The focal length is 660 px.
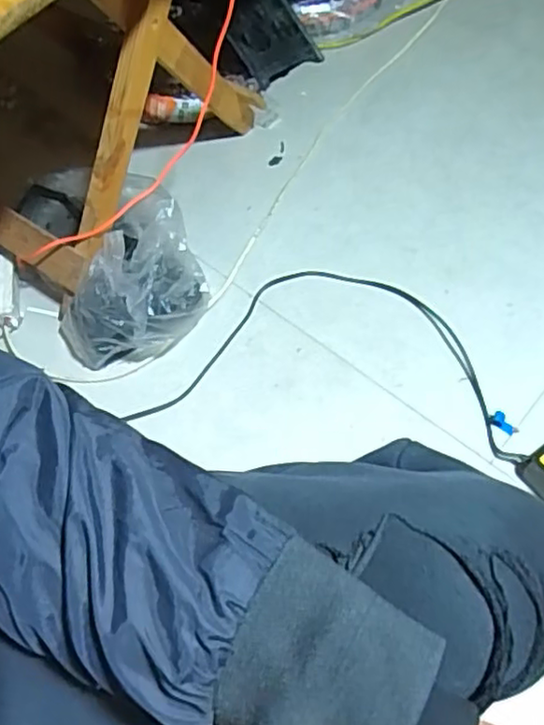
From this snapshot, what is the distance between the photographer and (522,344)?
3.297 feet

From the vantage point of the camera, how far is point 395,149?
1.179 m

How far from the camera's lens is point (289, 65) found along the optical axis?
4.044ft

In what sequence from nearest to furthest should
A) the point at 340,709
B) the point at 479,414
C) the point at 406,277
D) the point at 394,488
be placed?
the point at 340,709
the point at 394,488
the point at 479,414
the point at 406,277

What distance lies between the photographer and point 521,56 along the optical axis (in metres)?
1.294

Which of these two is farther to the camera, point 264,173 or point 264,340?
point 264,173

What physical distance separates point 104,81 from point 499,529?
111.2cm

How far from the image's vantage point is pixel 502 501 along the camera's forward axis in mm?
355

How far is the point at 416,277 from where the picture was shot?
1.053 metres

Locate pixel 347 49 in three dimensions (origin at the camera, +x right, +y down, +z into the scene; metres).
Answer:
(0.141, -0.607, 1.288)

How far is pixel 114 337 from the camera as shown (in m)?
0.895

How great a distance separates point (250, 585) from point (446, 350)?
773 millimetres

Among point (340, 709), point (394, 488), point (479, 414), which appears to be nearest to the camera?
point (340, 709)

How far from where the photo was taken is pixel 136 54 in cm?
78.7

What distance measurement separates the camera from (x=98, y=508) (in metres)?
0.280

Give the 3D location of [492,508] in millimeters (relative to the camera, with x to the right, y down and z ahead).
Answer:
(109, 73, 346)

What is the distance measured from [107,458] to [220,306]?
2.399 feet

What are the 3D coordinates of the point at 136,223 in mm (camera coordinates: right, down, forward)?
(-202, -204, 951)

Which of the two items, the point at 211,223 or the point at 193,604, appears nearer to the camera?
the point at 193,604

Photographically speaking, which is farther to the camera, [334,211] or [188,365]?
[334,211]

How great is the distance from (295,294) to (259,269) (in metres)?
0.075

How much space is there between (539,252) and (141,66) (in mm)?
669

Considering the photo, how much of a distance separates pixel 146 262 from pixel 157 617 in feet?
2.170
